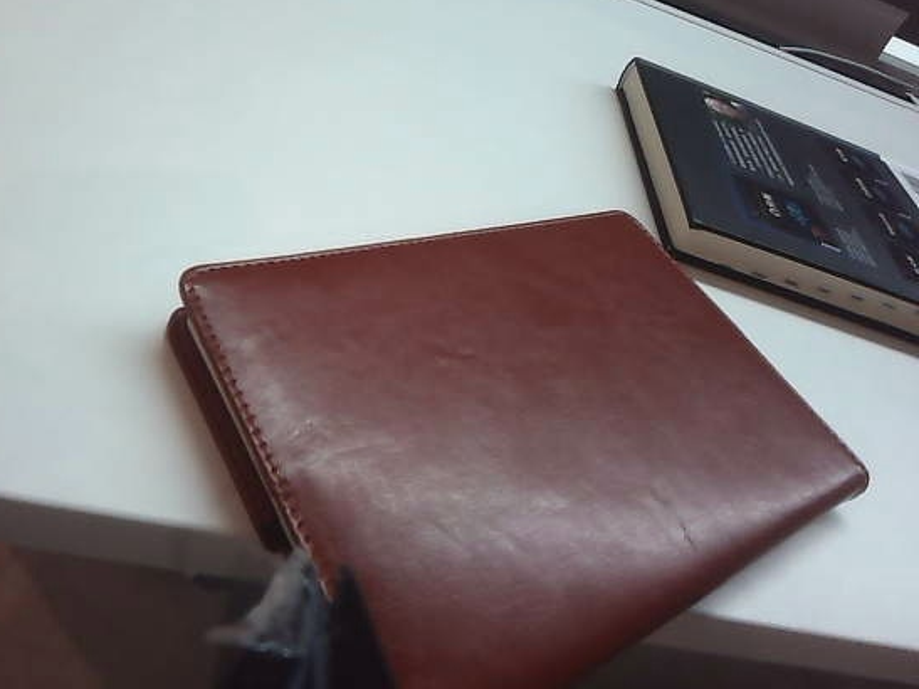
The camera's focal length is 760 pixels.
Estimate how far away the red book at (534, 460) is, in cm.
24.0
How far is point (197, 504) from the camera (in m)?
0.21
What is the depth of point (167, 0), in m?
0.38
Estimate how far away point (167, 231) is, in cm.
27.3
